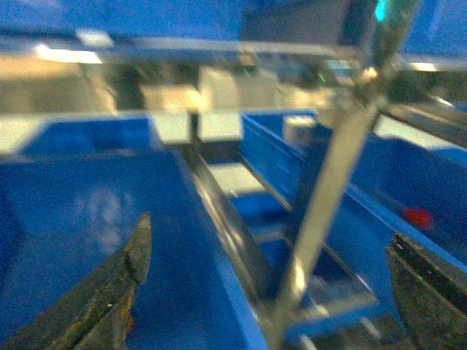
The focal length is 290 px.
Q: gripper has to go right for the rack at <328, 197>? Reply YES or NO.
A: YES
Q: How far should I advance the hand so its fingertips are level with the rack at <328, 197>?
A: 18.6 cm
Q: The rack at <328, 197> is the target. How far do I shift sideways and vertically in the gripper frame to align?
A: 8.7 cm right, 10.4 cm down
